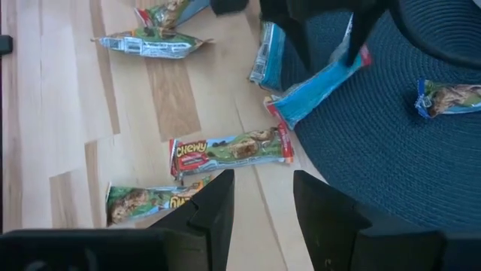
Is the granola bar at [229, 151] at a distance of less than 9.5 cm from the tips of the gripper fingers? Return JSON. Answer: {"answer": false}
